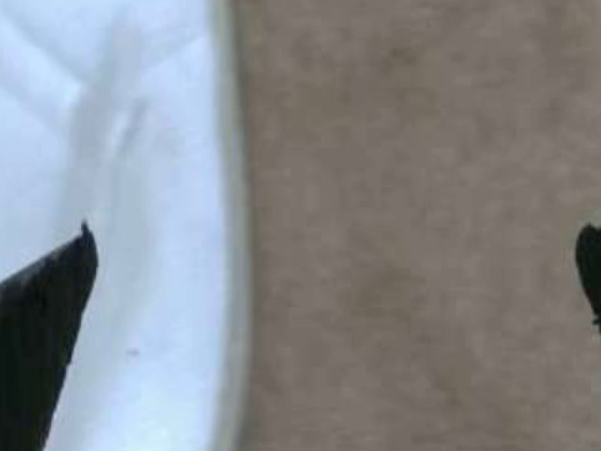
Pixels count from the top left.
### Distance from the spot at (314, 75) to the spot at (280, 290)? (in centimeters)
6.4

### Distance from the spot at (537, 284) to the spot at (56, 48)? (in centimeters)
19.6

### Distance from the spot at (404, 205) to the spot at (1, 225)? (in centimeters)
14.7

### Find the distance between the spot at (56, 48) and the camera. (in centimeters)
19.9

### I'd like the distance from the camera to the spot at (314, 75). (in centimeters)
23.7

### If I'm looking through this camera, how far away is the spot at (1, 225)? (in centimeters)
19.7

